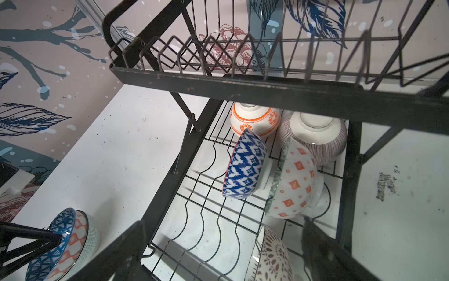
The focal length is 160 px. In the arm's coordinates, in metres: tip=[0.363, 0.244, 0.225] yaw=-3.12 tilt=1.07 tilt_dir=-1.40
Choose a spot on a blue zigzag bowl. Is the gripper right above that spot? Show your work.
Blue zigzag bowl: pixel (245, 165)
Spot straight below the gripper: (254, 241)
Offset right in the image ≈ 0.007 m, ignoring height (the point only appears left of the landing spot because of the viewpoint)
Offset up in the image ≈ 0.081 m
Image right, in the arm's axes = (cos(yaw), sin(yaw)) = (cos(-3.12), sin(-3.12)) = (-1.000, -0.022)
Image up, in the arm's axes = (-sin(yaw), cos(yaw)) = (0.022, -1.000)
Move = offset right × image right + offset up × image up = 0.007 × (-1.000, -0.022) + 0.081 × (0.022, -1.000) = (-0.005, -0.081) m
New position = tip + move = (0.363, 0.244) + (-0.005, -0.081) = (0.358, 0.163) m
Distance to move = √((-0.005)² + (-0.081)²) = 0.081 m
Lined up (within 0.02 m)? 0.081 ≥ 0.02, so no
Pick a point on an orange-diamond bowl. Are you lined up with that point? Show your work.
Orange-diamond bowl: pixel (295, 185)
Spot straight below the gripper: (254, 241)
Offset right in the image ≈ 0.065 m
Offset up in the image ≈ 0.050 m
Image right, in the arm's axes = (cos(yaw), sin(yaw)) = (cos(-3.12), sin(-3.12)) = (-1.000, -0.022)
Image up, in the arm's axes = (-sin(yaw), cos(yaw)) = (0.022, -1.000)
Move = offset right × image right + offset up × image up = 0.065 × (-1.000, -0.022) + 0.050 × (0.022, -1.000) = (-0.064, -0.051) m
New position = tip + move = (0.363, 0.244) + (-0.064, -0.051) = (0.299, 0.193) m
Distance to move = √((-0.064)² + (-0.051)²) = 0.082 m
Lined up (within 0.02 m)? 0.082 ≥ 0.02, so no
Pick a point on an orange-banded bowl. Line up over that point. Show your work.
Orange-banded bowl: pixel (255, 119)
Spot straight below the gripper: (254, 241)
Offset right in the image ≈ 0.029 m
Offset up in the image ≈ 0.186 m
Image right, in the arm's axes = (cos(yaw), sin(yaw)) = (cos(-3.12), sin(-3.12)) = (-1.000, -0.022)
Image up, in the arm's axes = (-sin(yaw), cos(yaw)) = (0.022, -1.000)
Move = offset right × image right + offset up × image up = 0.029 × (-1.000, -0.022) + 0.186 × (0.022, -1.000) = (-0.025, -0.187) m
New position = tip + move = (0.363, 0.244) + (-0.025, -0.187) = (0.338, 0.057) m
Distance to move = √((-0.025)² + (-0.187)²) = 0.189 m
Already lined up (within 0.02 m)? 0.189 ≥ 0.02, so no
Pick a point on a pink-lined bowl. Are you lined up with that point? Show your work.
Pink-lined bowl: pixel (316, 138)
Spot straight below the gripper: (254, 241)
Offset right in the image ≈ 0.119 m
Offset up in the image ≈ 0.126 m
Image right, in the arm's axes = (cos(yaw), sin(yaw)) = (cos(-3.12), sin(-3.12)) = (-1.000, -0.022)
Image up, in the arm's axes = (-sin(yaw), cos(yaw)) = (0.022, -1.000)
Move = offset right × image right + offset up × image up = 0.119 × (-1.000, -0.022) + 0.126 × (0.022, -1.000) = (-0.116, -0.129) m
New position = tip + move = (0.363, 0.244) + (-0.116, -0.129) = (0.247, 0.115) m
Distance to move = √((-0.116)² + (-0.129)²) = 0.173 m
Lined up (within 0.02 m)? 0.173 ≥ 0.02, so no
